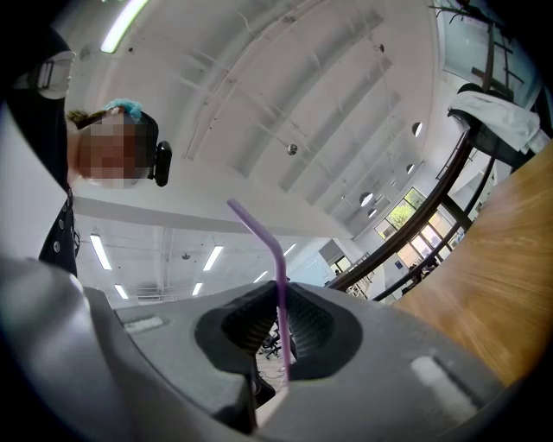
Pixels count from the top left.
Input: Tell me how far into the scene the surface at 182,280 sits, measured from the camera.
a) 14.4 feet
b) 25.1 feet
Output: a
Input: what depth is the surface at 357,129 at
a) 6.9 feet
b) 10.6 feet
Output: b
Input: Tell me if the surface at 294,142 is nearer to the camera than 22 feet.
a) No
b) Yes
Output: b
